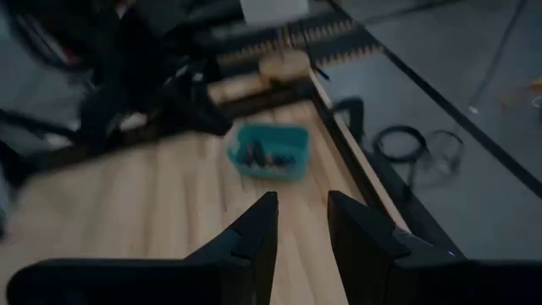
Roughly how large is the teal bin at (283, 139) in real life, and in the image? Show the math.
True size ~ 16.0 cm
Opposite edges: (228, 148), (308, 154)
Size in the image = sqrt((308 - 228)**2 + (154 - 148)**2) = 80 px
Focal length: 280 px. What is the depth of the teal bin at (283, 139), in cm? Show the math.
Depth = focal length * true size / size in the image = 280 * 16.0 / 80 = 56.0 cm
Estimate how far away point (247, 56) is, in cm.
242.2
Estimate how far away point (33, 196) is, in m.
0.617
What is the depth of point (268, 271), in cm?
7.7
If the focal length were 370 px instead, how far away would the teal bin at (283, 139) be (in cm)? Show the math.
Depth = focal length * true size / size in the image = 370 * 16.0 / 80 = 74.0 cm
